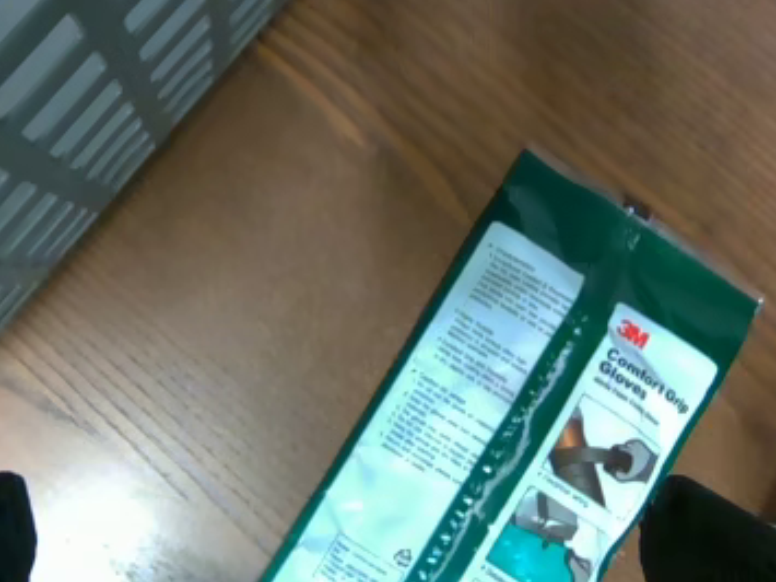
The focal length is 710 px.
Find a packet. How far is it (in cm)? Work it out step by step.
Position in the image: (558, 370)
Opposite edges: (374, 399), (617, 546)
Apparent span = sqrt((617 - 374)^2 + (546 - 399)^2) = 284 px
True span ≈ 12.9 cm
Depth = focal length * true span / apparent span = 710 * 12.9 / 284 = 32.2 cm
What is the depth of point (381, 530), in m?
0.316
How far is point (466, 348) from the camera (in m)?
0.329
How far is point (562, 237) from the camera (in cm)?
34.2
